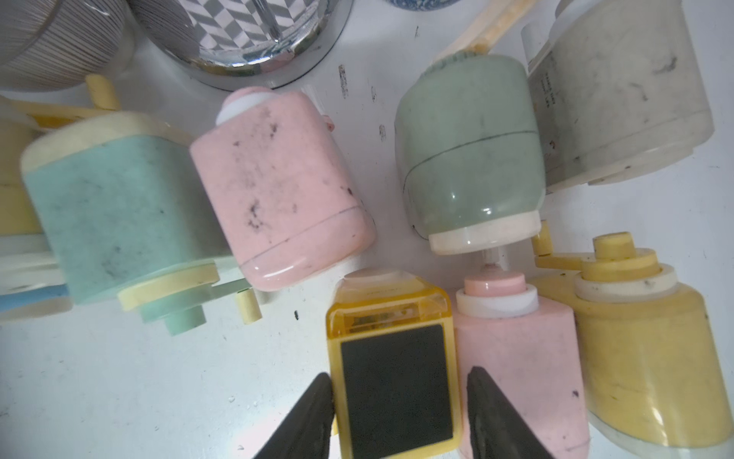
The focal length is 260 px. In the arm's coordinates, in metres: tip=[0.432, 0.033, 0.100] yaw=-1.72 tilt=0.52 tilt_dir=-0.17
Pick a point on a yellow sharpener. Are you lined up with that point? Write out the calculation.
Yellow sharpener: pixel (395, 401)
Going straight down, the gripper lands at: (386, 381)
Error right in the image ≈ 0.002 m
Error up in the image ≈ -0.003 m
Image right, in the arm's axes = (cos(yaw), sin(yaw)) = (cos(-1.72), sin(-1.72)) = (-0.149, -0.989)
Image up, in the arm's axes = (-sin(yaw), cos(yaw)) = (0.989, -0.149)
Move = error right × image right + error up × image up = 0.002 × (-0.149, -0.989) + (-0.003) × (0.989, -0.149) = (-0.003, -0.002) m
Goal = tip + move = (0.432, 0.033) + (-0.003, -0.002) = (0.429, 0.031) m
Distance to move = √((-0.003)² + (-0.002)²) = 0.004 m
Lined up (within 0.02 m)? 0.004 < 0.02, so yes
